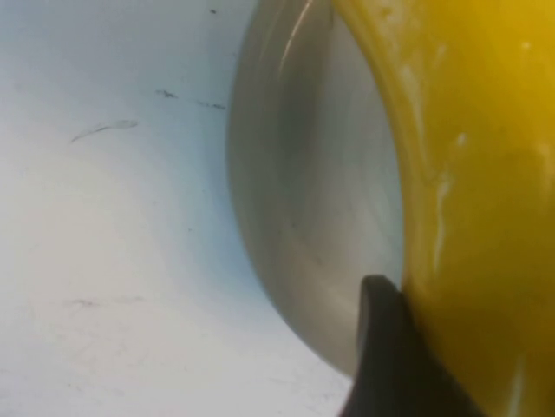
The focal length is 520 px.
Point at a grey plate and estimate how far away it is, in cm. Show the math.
Pixel: (316, 190)
Edge pixels: (232, 194), (398, 177)
Apparent size = √((398 − 232)² + (194 − 177)²) = 167 px
Real size ≈ 5.6 cm
Distance = focal length × real size ÷ apparent size = 520 × 5.6 ÷ 167 = 17.4 cm
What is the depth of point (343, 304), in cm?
18.8
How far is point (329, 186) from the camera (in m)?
0.18
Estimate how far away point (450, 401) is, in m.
0.07
